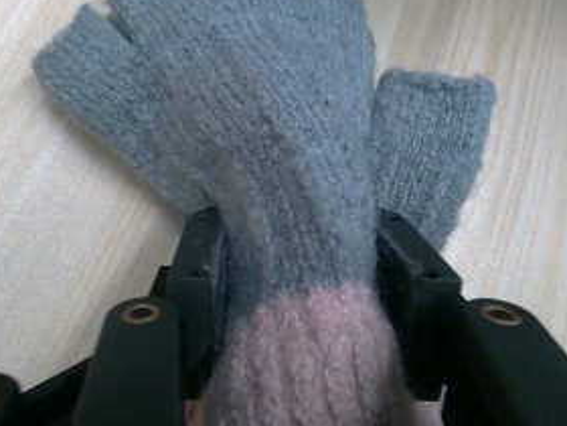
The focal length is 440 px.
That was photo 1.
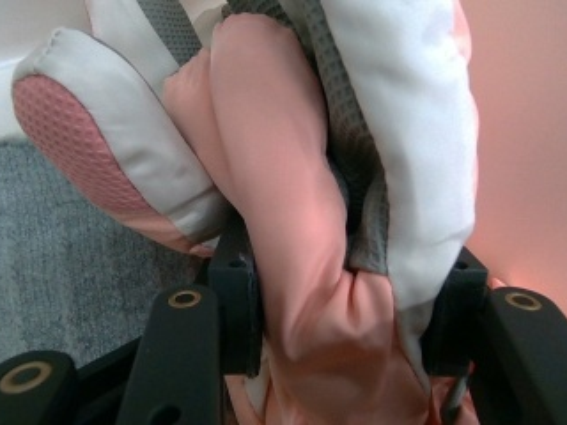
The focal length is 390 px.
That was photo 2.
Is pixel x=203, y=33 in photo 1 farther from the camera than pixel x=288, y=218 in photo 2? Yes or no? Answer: yes
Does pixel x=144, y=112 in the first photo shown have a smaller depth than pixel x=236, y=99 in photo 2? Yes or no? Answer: no
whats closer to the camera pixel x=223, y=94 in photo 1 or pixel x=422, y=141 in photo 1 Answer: pixel x=223, y=94 in photo 1
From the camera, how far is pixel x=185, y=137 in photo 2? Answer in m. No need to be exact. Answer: 0.08 m
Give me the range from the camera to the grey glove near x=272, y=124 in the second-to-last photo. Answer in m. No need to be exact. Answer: 0.09 m
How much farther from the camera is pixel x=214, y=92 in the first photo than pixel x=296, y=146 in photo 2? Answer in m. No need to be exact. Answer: 0.02 m
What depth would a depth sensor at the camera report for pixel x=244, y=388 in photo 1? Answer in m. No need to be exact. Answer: 0.07 m
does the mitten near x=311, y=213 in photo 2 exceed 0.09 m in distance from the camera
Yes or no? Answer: no
